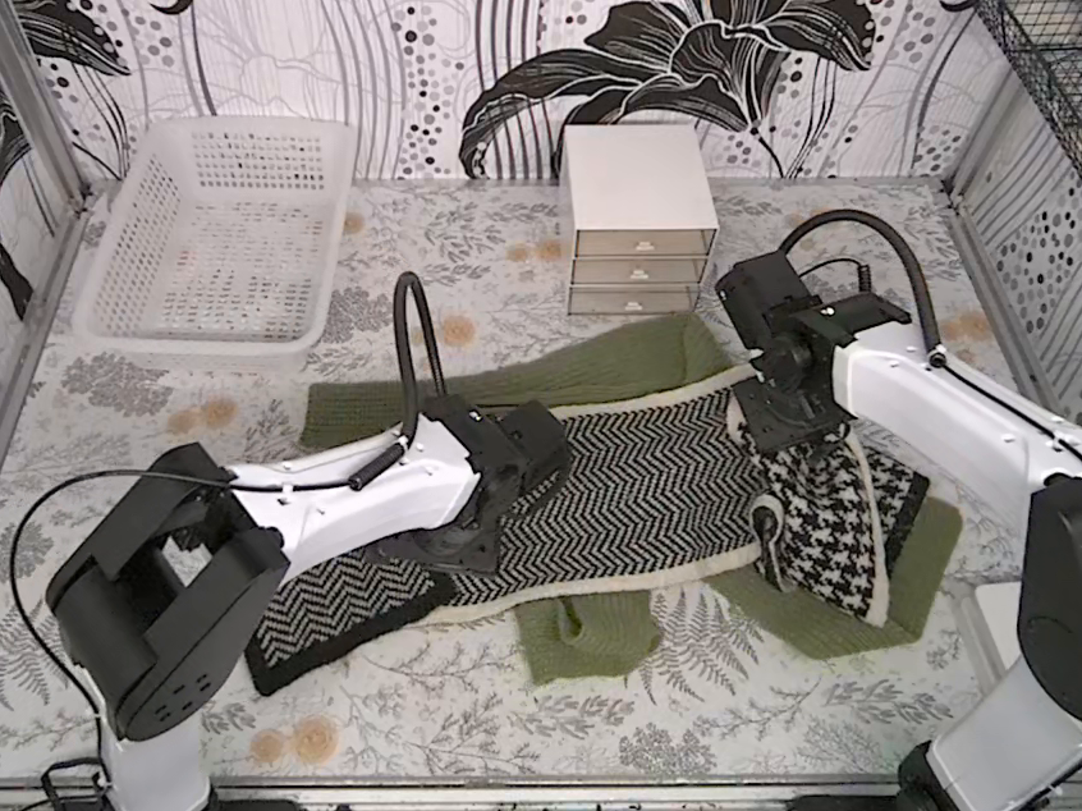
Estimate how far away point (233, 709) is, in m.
0.83
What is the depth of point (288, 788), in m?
0.79
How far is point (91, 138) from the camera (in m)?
1.22
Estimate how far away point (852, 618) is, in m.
0.83
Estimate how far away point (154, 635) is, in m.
0.47
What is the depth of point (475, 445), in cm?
63.6
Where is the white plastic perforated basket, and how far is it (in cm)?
(211, 234), 116.9 cm
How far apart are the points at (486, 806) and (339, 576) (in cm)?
22.8
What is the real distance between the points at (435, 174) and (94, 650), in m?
0.86
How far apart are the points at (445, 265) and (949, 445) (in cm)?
68.1
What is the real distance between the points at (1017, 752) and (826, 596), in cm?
25.8
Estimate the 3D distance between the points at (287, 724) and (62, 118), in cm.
77.6
